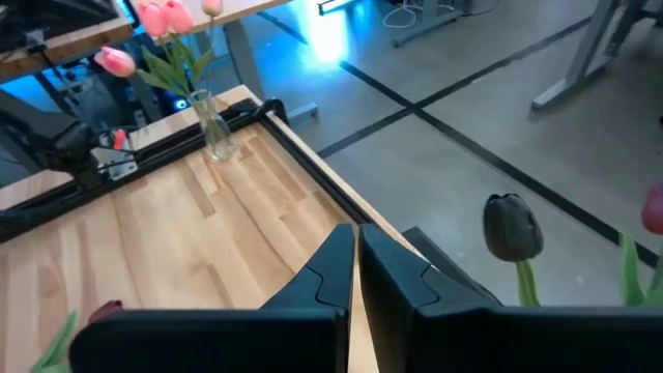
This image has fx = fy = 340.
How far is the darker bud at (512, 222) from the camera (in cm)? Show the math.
Physical size ≈ 4.3 cm
Edge pixels: (510, 193), (515, 261)
Apparent size = √((515 - 510)² + (261 - 193)²) = 68 px
Depth = focal length × physical size / apparent size = 340 × 4.3 / 68 = 21.5 cm
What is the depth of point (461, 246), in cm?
144.0
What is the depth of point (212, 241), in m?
0.577
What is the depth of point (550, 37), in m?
2.507
